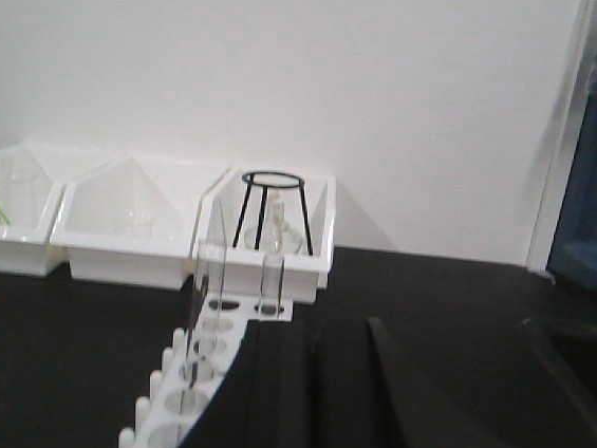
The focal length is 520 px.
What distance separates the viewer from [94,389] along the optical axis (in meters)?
0.438

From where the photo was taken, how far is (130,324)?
1.766 feet

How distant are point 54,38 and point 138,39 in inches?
4.67

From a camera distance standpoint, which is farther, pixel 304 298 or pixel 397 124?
pixel 397 124

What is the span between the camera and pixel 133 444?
25.3 cm

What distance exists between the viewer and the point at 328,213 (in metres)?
0.609

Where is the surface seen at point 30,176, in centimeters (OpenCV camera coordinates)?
(-33.4, -5.9, 66.7)

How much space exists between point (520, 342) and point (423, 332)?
0.106 meters

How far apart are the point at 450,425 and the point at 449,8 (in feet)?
2.382

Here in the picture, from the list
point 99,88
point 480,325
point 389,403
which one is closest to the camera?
point 389,403

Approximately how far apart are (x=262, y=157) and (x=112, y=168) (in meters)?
0.208

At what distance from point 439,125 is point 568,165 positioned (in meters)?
0.192

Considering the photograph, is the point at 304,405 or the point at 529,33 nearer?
the point at 304,405

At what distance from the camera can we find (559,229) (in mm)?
764

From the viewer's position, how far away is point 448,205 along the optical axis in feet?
2.575

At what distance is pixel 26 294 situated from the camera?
579 mm

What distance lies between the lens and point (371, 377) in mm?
92

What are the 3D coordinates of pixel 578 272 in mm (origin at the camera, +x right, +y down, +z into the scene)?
(382, 66, 716)

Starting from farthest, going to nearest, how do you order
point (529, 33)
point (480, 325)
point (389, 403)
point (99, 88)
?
point (99, 88)
point (529, 33)
point (480, 325)
point (389, 403)

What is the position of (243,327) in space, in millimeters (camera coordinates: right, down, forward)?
(-39, 74, 378)

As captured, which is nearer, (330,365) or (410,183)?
(330,365)

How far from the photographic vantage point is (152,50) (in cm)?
74.1

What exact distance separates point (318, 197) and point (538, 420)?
1.399 ft
